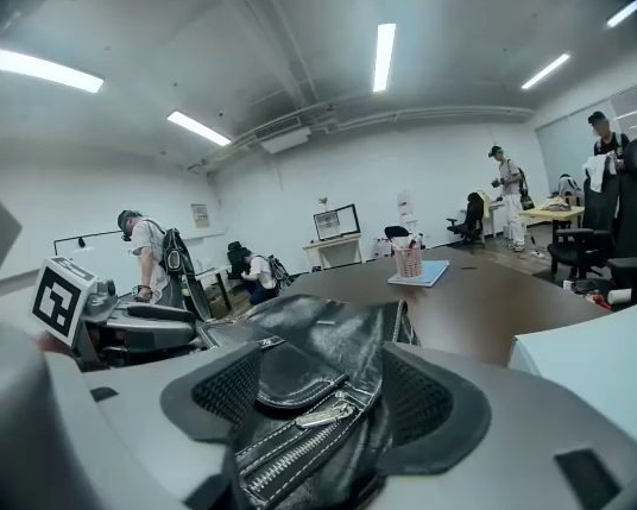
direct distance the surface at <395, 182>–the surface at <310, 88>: 7.7 feet
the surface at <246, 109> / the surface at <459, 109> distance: 13.4 feet
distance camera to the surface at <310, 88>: 8.1 feet
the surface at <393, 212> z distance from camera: 11.0 feet
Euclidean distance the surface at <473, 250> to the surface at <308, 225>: 10.8 feet
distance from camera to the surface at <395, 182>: 10.7 feet
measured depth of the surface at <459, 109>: 7.8 feet
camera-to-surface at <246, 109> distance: 8.4 feet
